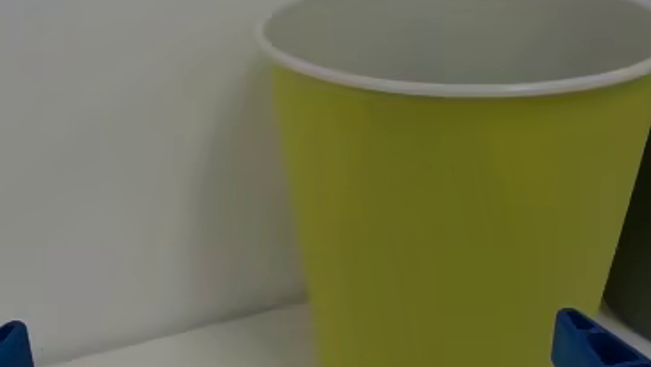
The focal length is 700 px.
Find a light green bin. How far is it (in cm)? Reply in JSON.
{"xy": [464, 258], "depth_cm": 31.5}
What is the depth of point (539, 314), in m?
0.336
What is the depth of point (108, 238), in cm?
45.7
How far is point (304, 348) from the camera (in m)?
0.477
